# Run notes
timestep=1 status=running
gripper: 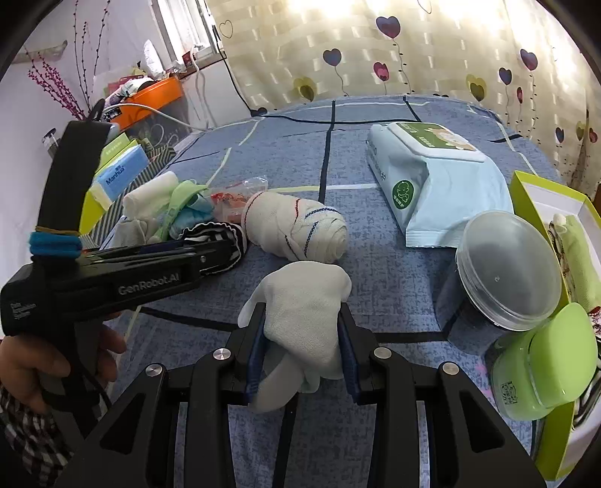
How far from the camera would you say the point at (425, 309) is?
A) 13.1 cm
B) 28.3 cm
A)

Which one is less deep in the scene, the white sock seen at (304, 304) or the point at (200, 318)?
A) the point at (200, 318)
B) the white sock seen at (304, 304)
B)

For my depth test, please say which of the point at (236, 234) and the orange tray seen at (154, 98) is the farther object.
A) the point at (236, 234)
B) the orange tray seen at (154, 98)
B)

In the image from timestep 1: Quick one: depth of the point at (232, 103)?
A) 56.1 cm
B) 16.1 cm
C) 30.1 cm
A)

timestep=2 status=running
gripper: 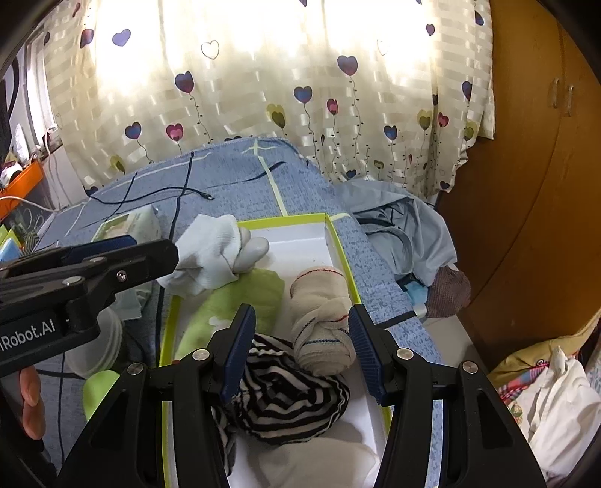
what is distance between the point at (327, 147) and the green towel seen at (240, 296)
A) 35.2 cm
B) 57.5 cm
B)

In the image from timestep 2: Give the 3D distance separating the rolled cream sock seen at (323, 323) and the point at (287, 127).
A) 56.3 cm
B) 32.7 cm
A)

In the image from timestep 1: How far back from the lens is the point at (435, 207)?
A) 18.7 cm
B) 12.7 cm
B)

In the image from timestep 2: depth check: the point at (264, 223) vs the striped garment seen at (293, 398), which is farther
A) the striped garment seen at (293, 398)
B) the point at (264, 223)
B)

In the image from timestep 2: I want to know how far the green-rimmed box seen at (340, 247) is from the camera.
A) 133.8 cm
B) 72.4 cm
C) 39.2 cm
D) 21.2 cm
D)

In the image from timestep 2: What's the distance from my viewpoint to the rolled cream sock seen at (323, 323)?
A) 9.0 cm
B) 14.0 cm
B)

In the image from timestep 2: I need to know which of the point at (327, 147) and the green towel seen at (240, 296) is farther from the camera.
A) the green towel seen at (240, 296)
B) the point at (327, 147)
B)

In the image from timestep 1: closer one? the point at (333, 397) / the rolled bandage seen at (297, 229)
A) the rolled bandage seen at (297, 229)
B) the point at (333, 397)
B)

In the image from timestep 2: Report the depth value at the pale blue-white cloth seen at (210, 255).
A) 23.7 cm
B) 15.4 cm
B)

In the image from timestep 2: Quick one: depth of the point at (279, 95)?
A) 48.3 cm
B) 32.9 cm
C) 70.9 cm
A)

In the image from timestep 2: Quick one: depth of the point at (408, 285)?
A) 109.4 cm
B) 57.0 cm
B)

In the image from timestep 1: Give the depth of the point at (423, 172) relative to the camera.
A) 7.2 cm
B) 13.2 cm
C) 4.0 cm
B)

